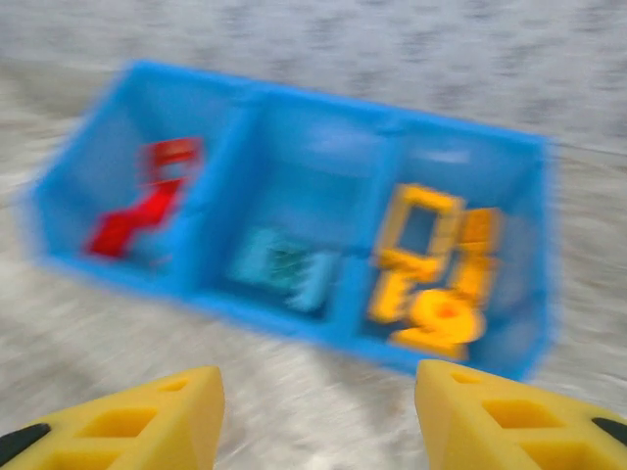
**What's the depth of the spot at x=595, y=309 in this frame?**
Approx. 40.0 cm.

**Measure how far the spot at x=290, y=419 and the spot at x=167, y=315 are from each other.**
Approx. 16.5 cm.

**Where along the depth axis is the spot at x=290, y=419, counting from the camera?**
Approx. 35.1 cm.

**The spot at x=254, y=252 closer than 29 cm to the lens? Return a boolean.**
False

